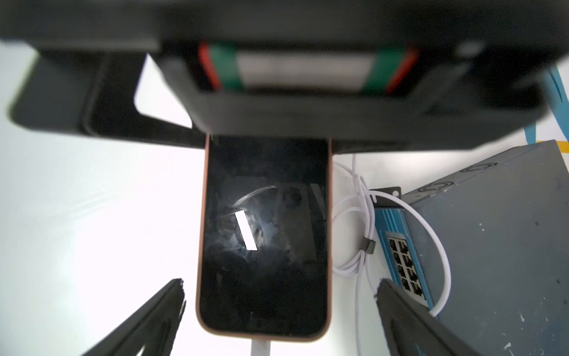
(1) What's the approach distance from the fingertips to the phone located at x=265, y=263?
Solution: Something like 0.011 m.
